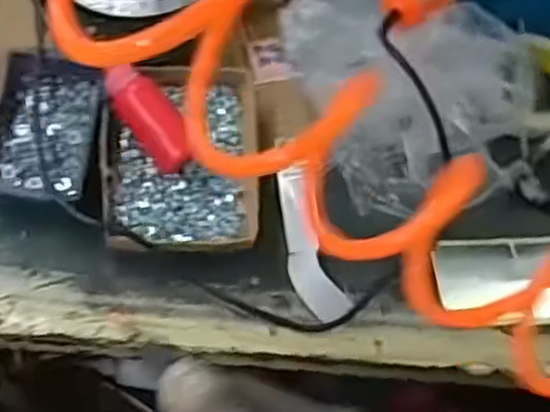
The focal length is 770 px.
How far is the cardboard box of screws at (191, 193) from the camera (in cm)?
69.9
